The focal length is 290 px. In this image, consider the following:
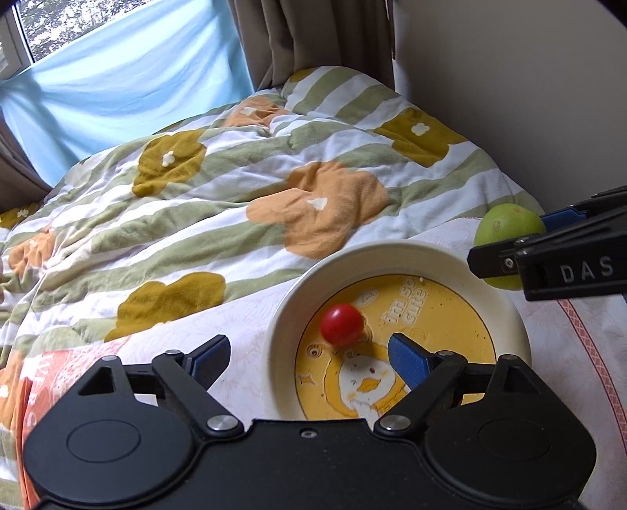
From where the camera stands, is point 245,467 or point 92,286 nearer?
point 245,467

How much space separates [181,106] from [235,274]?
102.0cm

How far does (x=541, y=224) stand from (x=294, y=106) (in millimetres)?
924

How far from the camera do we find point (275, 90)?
0.952m

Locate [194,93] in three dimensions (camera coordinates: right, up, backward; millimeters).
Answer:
(-500, 786, -1036)

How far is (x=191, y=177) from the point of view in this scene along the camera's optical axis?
0.654 m

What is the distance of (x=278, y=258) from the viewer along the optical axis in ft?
1.664

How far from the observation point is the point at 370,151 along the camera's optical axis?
2.004ft

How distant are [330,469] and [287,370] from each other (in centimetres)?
16.1

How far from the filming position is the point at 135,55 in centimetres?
79.6

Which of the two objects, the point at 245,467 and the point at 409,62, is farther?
the point at 409,62

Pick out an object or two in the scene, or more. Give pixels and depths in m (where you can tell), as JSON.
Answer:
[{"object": "small red tomato", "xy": [342, 324], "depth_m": 0.208}, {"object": "fruit", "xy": [507, 232]}, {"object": "cream bowl", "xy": [399, 251], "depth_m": 0.238}]

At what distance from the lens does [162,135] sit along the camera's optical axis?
29.58 inches

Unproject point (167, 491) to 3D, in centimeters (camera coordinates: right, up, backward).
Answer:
(-2.6, -4.1, -3.8)

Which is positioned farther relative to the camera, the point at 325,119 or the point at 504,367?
the point at 325,119

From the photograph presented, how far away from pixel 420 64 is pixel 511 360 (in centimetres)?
118.7

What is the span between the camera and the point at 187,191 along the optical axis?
64.9 centimetres

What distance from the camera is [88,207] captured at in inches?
27.36
